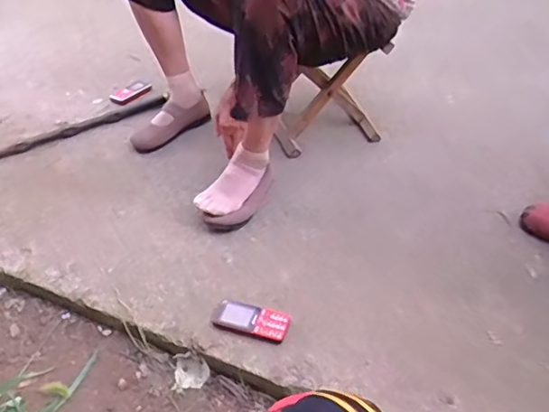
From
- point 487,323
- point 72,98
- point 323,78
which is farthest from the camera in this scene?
point 72,98

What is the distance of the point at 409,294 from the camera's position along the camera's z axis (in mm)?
963

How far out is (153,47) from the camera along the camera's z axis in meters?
1.339

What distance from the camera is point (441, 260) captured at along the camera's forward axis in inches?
39.94

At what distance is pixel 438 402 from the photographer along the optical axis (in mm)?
823

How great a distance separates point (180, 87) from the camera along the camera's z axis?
1.373 m

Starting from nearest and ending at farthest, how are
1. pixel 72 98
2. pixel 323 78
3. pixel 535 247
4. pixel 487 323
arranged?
1. pixel 487 323
2. pixel 535 247
3. pixel 323 78
4. pixel 72 98

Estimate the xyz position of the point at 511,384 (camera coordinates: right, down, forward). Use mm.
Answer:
(356, 268, 829)

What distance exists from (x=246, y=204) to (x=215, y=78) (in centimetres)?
43.2

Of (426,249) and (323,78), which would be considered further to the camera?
(323,78)

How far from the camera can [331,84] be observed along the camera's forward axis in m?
1.360

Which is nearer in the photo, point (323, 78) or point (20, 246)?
point (20, 246)

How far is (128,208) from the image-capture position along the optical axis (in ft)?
3.899

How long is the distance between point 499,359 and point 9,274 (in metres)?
0.893

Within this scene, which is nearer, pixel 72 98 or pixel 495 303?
pixel 495 303

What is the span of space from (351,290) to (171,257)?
1.155 ft

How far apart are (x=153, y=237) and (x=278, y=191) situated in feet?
0.965

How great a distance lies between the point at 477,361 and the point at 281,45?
1.981 ft

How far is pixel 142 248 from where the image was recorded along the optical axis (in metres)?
1.086

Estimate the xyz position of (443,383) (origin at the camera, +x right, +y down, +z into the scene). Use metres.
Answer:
(0.258, 0.270, 0.840)

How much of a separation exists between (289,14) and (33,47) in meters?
1.417

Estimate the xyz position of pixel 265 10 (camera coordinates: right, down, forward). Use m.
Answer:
(-0.015, -0.319, 0.902)

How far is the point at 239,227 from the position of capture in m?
1.135
